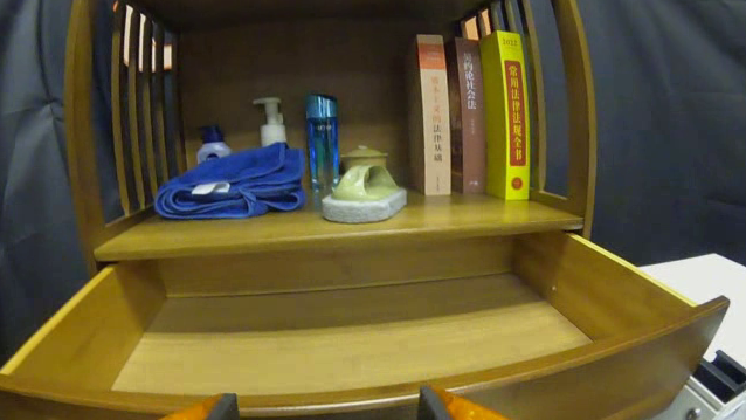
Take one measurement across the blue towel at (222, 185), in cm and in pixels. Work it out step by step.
Real span ~ 19.7 cm
Edge pixels: (155, 197), (302, 173)
Apparent span = sqrt((302 - 155)**2 + (197 - 173)**2) = 149 px
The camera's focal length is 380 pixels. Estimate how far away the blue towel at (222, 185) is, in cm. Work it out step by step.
Depth = focal length * real span / apparent span = 380 * 19.7 / 149 = 50.2 cm
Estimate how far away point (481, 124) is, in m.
0.519
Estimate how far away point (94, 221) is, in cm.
36.2
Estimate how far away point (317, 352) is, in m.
0.384
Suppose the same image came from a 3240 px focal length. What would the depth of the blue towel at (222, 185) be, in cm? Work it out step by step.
Depth = focal length * real span / apparent span = 3240 * 19.7 / 149 = 428.4 cm
